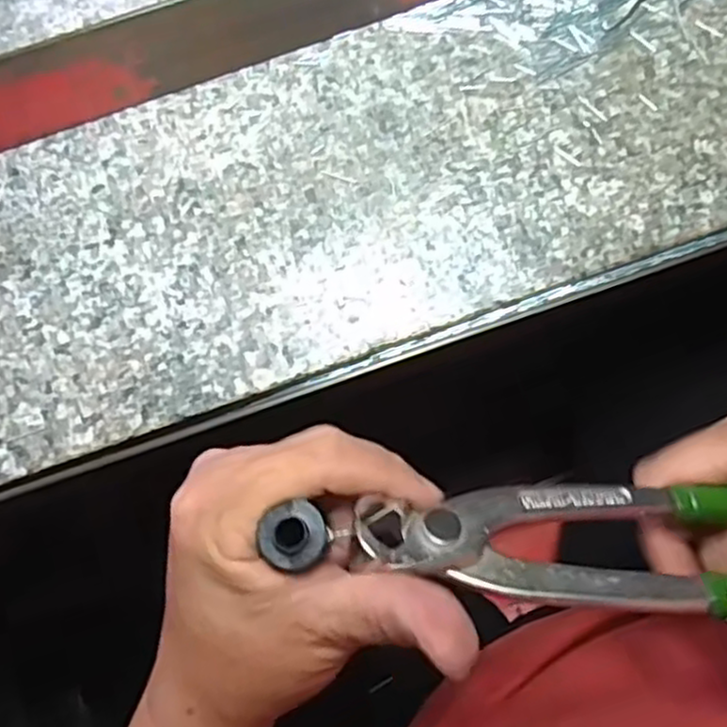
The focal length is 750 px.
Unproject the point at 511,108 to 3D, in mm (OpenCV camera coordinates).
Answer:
(68, -117, 331)

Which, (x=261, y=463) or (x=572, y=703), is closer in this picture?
(x=261, y=463)

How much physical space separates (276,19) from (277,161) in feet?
0.227

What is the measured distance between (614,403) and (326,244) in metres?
0.690

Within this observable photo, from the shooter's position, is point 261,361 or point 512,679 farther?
point 512,679

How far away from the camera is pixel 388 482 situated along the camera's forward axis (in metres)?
0.219

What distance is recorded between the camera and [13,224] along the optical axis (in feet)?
1.080

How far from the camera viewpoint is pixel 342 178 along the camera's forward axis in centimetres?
32.7

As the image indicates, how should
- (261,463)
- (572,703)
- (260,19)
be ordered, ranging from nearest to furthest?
(261,463), (572,703), (260,19)

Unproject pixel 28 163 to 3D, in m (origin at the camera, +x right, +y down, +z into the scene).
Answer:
(-0.150, -0.090, 0.336)

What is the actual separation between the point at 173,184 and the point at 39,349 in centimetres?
9.0

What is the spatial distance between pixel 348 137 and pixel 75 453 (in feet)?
0.579

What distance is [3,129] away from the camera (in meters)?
0.329

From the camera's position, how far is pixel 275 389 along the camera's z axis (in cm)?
30.7

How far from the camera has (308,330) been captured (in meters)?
0.310

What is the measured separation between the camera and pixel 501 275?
31.1 centimetres

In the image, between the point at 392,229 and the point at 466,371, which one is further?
the point at 466,371

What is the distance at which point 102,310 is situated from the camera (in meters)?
0.317

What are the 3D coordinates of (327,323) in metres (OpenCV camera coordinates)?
(-0.015, -0.017, 0.310)

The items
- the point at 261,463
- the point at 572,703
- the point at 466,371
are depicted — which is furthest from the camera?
the point at 466,371

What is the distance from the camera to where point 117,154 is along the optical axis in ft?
1.100

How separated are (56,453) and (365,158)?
178 mm

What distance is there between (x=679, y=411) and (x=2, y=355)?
76.3cm
